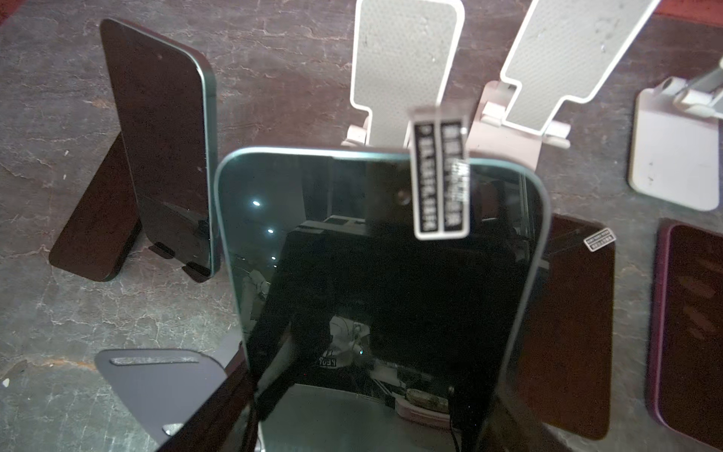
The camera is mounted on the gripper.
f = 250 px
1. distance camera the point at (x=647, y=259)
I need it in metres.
0.213 metres
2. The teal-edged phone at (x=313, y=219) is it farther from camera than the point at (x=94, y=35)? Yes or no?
no
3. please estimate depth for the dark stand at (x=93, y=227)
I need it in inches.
9.7 inches
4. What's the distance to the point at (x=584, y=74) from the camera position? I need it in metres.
0.178 metres
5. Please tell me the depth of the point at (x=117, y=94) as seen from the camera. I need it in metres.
0.149 metres
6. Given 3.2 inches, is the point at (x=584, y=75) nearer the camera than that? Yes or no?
no
